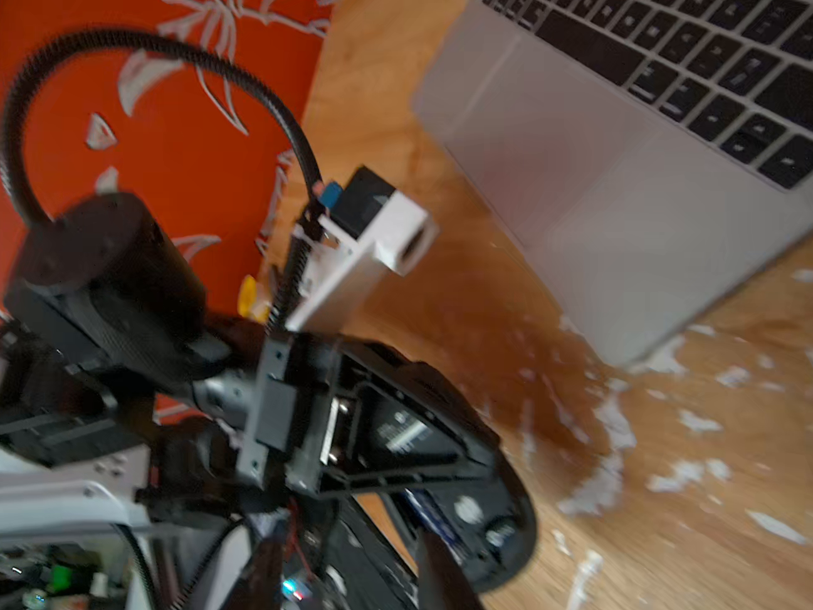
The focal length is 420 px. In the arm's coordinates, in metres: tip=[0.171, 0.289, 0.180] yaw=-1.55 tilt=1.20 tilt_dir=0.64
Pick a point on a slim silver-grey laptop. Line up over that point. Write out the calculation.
Slim silver-grey laptop: at (666, 103)
Spot straight below the gripper: (676, 538)
Error right in the image ~ 0.048 m (as if seen from straight overhead; perspective puts the point's pixel left of the landing spot)
Error up in the image ~ 0.185 m
Image right, in the arm's axes = (cos(yaw), sin(yaw)) = (cos(-1.55), sin(-1.55)) = (0.021, -1.000)
Image up, in the arm's axes = (-sin(yaw), cos(yaw)) = (1.000, 0.021)
Move = error right * image right + error up * image up = 0.048 * (0.021, -1.000) + 0.185 * (1.000, 0.021) = (0.186, -0.044) m
New position = tip + move = (0.171, 0.289) + (0.186, -0.044) = (0.357, 0.245) m
Distance to move = sqrt(0.186**2 + (-0.044)**2) = 0.191 m
Lined up before the move (within 0.02 m)? 0.191 >= 0.02, so no
